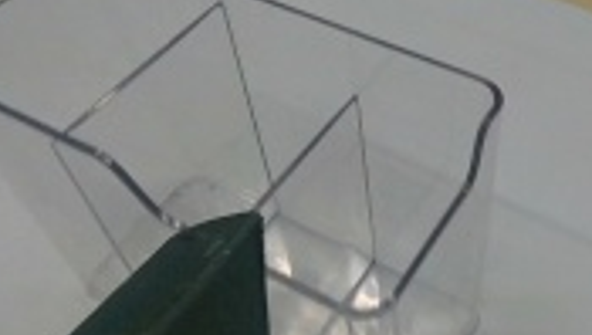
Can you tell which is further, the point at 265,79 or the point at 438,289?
the point at 265,79

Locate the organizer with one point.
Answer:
(218, 184)

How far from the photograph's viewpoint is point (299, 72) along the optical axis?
0.208 metres

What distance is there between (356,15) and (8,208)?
0.550 feet

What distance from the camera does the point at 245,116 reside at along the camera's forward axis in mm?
242

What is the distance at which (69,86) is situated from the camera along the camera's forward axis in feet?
0.742

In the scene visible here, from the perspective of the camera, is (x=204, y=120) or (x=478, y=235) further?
(x=204, y=120)

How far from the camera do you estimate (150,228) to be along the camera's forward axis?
0.180m

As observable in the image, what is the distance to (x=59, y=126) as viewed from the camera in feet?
0.741

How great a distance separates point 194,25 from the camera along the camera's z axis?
8.41 inches

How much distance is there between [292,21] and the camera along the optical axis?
19.6 centimetres

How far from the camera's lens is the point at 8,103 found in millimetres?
213

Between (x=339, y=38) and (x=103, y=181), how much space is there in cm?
6.4

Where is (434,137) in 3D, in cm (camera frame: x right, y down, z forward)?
(3.6, -0.8, 18.9)

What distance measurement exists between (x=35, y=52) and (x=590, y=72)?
0.213 metres

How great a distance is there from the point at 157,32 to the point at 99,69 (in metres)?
0.020

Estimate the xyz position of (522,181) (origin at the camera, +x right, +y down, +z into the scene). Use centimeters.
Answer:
(8.7, 0.5, 27.2)

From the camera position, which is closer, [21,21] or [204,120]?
[21,21]
